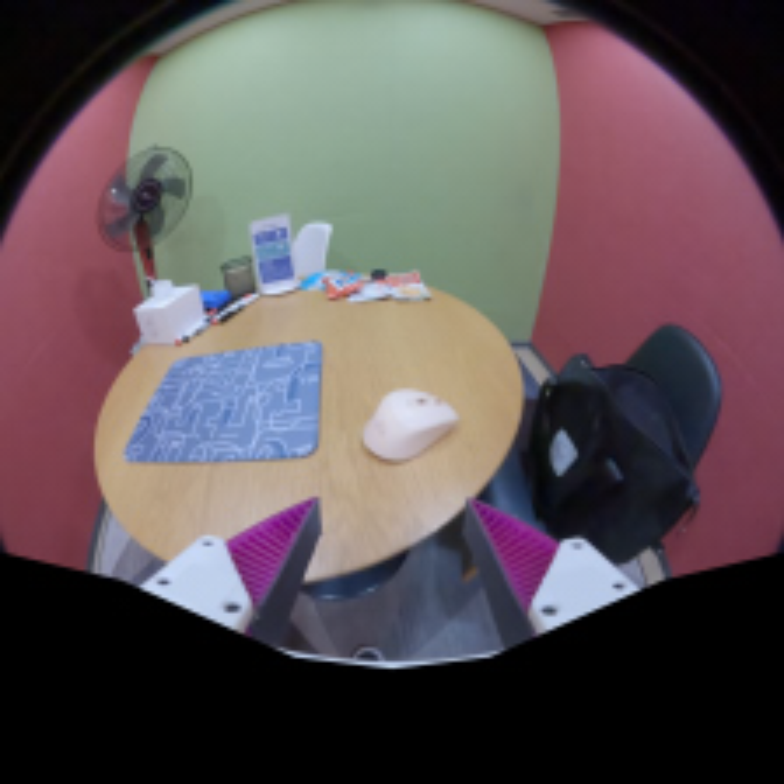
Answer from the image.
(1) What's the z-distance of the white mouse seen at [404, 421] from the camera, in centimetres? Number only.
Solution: 31.7
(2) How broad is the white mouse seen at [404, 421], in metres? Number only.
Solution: 0.088
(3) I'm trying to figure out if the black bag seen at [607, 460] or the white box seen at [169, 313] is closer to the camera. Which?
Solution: black bag
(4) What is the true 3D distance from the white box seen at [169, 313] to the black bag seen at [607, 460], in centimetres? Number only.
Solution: 85.7
